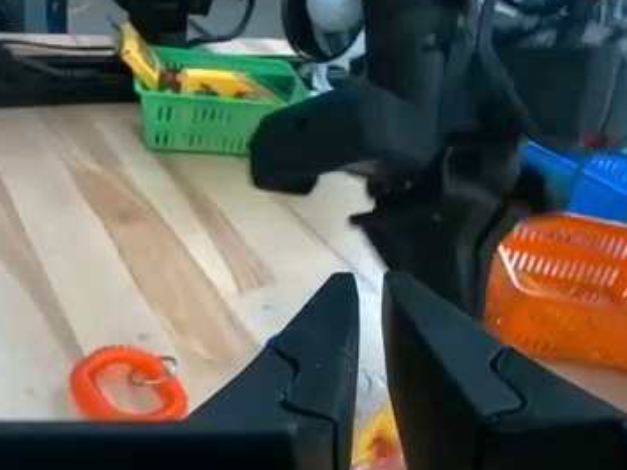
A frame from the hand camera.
Not the pixel distance, the real one: how far is the surface at (389, 163) from the surface at (73, 262)?
[A] 0.235 m [B] 0.862 m [C] 0.450 m
Answer: A
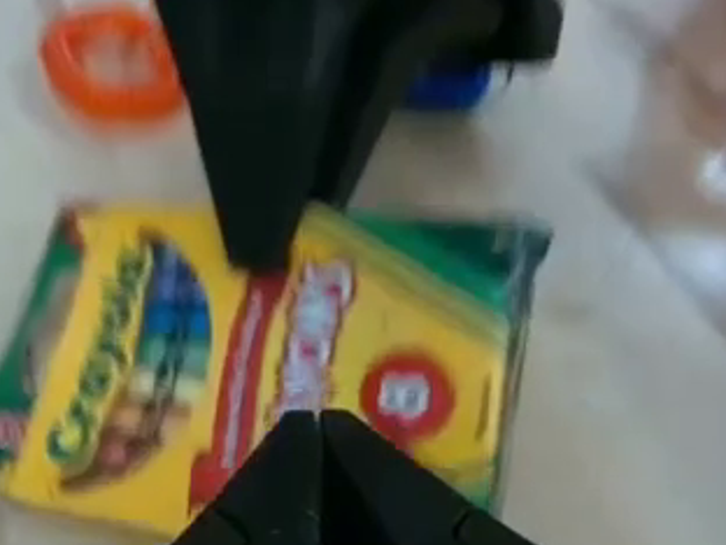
Not the pixel distance, the real one: how far is the surface at (10, 446) from the surface at (117, 504)?
[A] 0.014 m [B] 0.030 m [C] 0.065 m
Answer: B
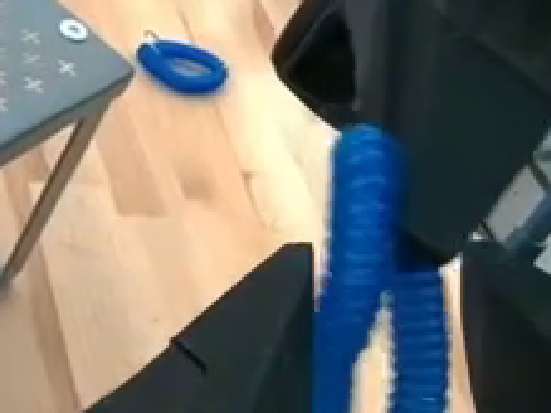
Not the pixel distance, the real one: how far is the surface at (381, 129) from the surface at (426, 318)?
[A] 0.032 m [B] 0.017 m
Answer: A
